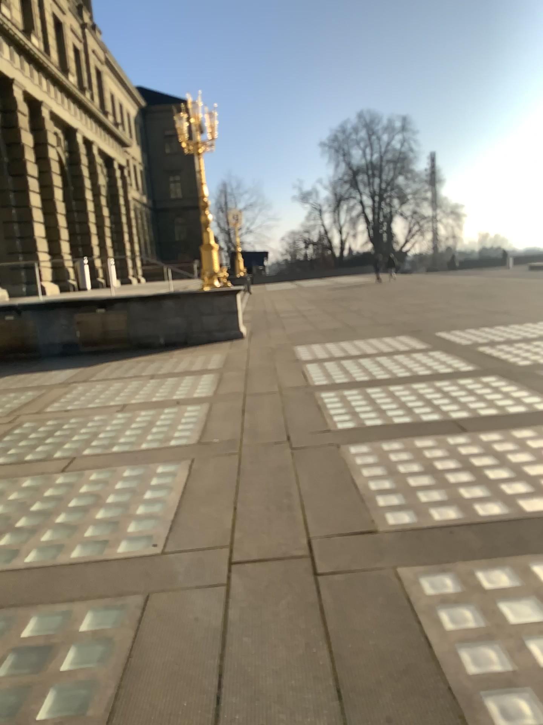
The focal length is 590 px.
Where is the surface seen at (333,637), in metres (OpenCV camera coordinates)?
(0.26, 1.17, 2.45)

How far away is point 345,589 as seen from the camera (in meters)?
2.79

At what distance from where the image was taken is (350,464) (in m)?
4.45

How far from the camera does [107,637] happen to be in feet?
8.48

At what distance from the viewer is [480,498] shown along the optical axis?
11.9ft

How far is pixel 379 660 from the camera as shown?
7.51ft

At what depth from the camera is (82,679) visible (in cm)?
233

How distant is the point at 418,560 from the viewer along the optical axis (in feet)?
9.80

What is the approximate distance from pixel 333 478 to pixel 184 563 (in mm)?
1413

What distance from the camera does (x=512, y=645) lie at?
2.30 meters

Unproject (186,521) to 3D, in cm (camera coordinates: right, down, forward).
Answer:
(-53, 105, 374)

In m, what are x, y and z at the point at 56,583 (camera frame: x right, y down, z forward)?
(-1.10, 1.18, 3.05)

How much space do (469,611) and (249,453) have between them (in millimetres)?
2646

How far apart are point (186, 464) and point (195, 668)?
99.5 inches

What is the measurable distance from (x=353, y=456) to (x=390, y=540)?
1.42 metres

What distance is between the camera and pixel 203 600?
2.80 meters
